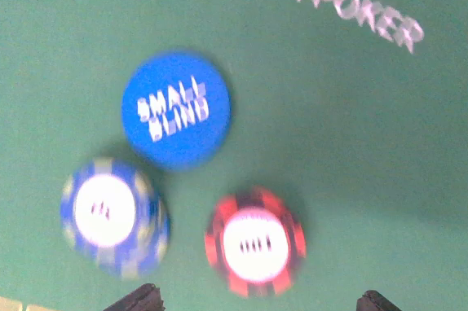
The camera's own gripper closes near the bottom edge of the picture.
<question>What is the depth gap between the gripper fingertips and the blue chip at pixel (175, 107), along the approach direction only?</question>
<answer>64mm</answer>
<question>To aim straight at the blue chip at pixel (175, 107), how far up or down in the tool frame should the gripper travel?</question>
<answer>Up by 46mm</answer>
<question>lateral offset of the blue chip at pixel (175, 107) from the end effector's fingertips.</question>
<answer>Left by 37mm</answer>
